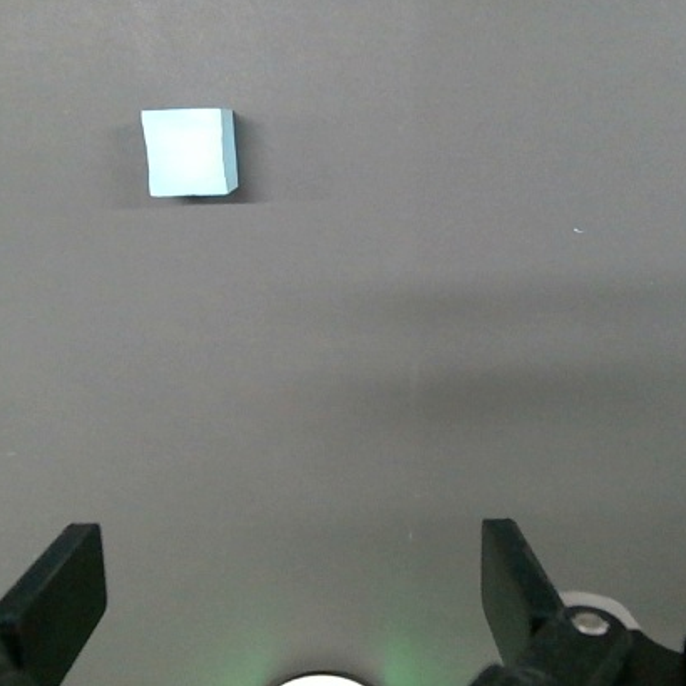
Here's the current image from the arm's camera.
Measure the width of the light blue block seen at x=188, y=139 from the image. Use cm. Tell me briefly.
The physical width of the light blue block seen at x=188, y=139 comes out to 6.4 cm.

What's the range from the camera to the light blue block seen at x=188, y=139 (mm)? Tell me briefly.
The depth of the light blue block seen at x=188, y=139 is 477 mm.

